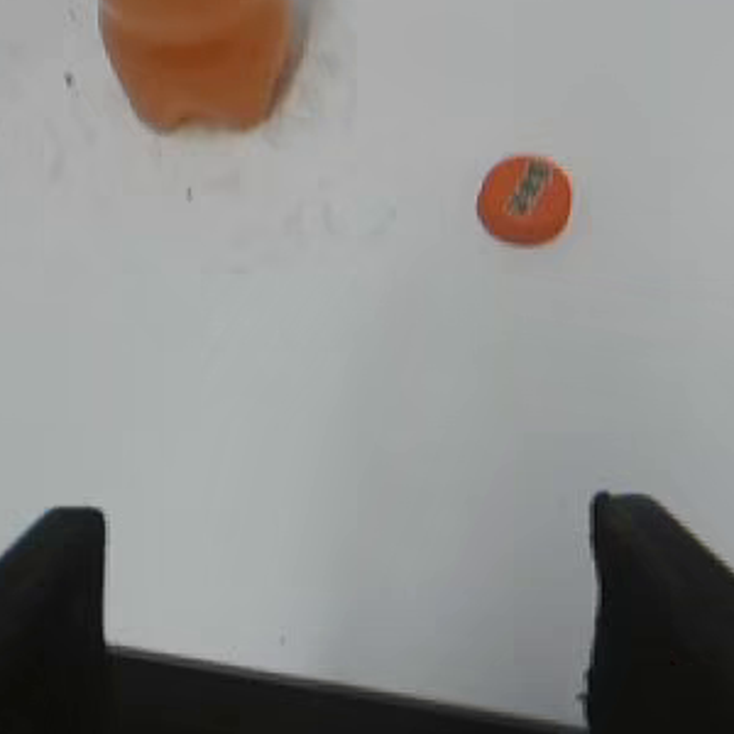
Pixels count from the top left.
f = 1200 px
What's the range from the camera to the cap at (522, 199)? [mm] 368
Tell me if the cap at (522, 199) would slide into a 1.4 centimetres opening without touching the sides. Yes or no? No
